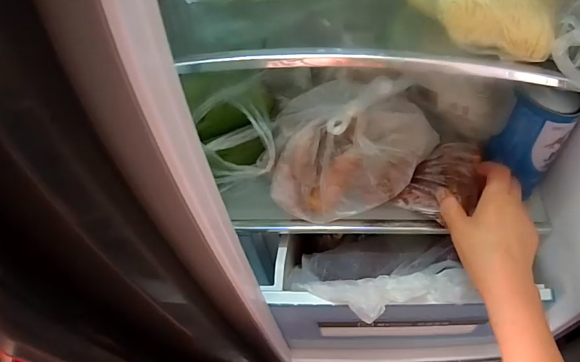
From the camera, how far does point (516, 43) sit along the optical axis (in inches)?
9.06

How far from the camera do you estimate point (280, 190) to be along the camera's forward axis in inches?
16.50

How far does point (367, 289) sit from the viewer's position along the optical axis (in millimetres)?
377

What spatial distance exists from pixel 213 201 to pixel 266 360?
0.320 metres

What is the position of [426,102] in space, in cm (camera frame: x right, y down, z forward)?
(17.3, -10.6, 49.3)

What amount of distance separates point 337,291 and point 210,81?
0.285m

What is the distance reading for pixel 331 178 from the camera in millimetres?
420

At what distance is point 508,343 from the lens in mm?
283

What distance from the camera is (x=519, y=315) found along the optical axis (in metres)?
0.280

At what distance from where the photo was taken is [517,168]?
14.84 inches

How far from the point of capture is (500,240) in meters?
0.318

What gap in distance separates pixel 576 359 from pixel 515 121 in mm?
279

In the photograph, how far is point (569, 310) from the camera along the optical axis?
35.0 cm

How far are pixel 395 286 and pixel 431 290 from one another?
0.126 feet

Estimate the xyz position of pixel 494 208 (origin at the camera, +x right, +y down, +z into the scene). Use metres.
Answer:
(0.190, 0.022, 0.337)

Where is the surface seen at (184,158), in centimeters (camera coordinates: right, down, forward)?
(-5.0, -1.1, 18.3)
